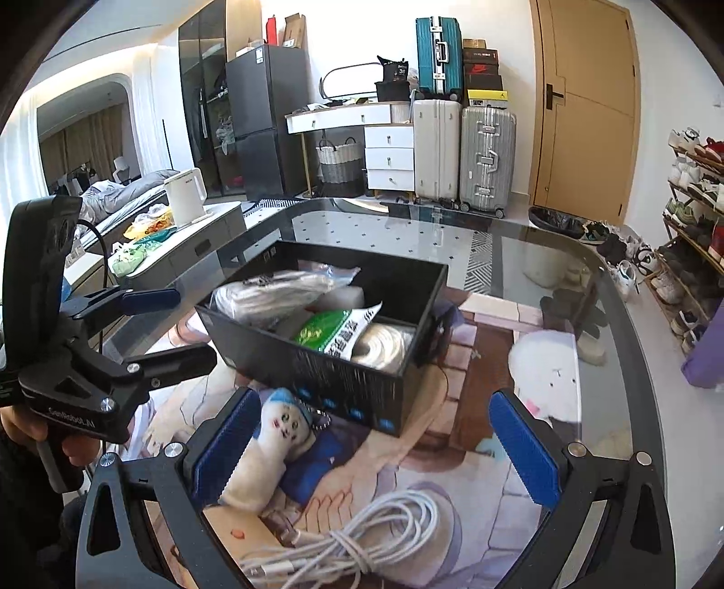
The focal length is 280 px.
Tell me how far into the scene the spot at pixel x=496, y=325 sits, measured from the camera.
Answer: 27.0 cm
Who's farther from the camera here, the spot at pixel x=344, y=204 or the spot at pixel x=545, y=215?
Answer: The spot at pixel x=545, y=215
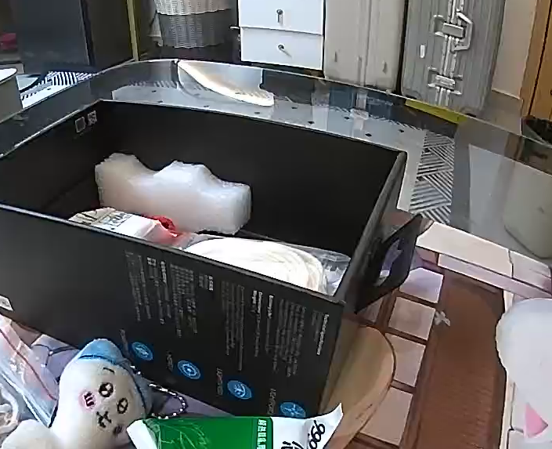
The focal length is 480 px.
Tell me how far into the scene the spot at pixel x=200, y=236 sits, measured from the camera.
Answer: 24.9 cm
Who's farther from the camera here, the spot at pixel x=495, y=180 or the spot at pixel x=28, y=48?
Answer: The spot at pixel x=28, y=48
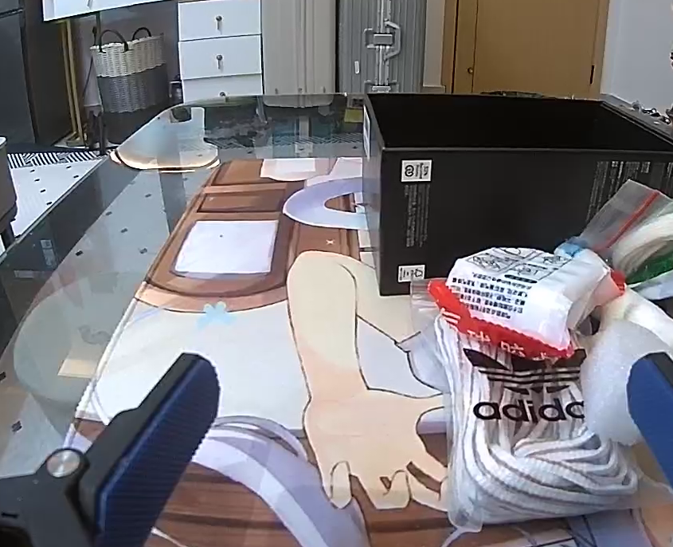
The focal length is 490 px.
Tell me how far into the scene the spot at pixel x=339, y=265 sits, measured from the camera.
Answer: 26.5 cm
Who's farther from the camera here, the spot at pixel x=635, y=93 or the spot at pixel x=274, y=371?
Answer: The spot at pixel x=635, y=93
